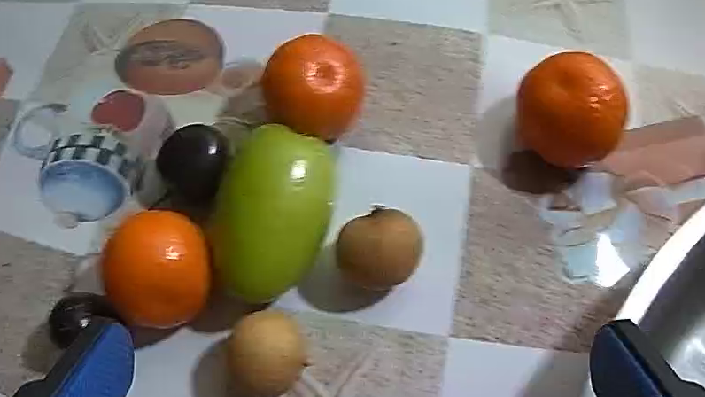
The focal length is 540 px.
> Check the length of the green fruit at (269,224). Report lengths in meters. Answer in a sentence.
The longest side of the green fruit at (269,224) is approximately 0.052 meters.
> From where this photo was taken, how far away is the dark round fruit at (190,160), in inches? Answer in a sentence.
The camera sees the dark round fruit at (190,160) at a depth of 7.0 inches.
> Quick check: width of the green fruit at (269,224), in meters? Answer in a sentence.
For the green fruit at (269,224), the width is 0.034 meters.
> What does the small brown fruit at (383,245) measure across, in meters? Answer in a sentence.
The real-world width of the small brown fruit at (383,245) is close to 0.027 meters.
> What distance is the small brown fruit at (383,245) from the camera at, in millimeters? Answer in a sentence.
In camera coordinates, the small brown fruit at (383,245) has a depth of 157 millimeters.
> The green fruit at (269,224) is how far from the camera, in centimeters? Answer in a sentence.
Along the camera's viewing axis, the green fruit at (269,224) is 15.3 centimeters out.
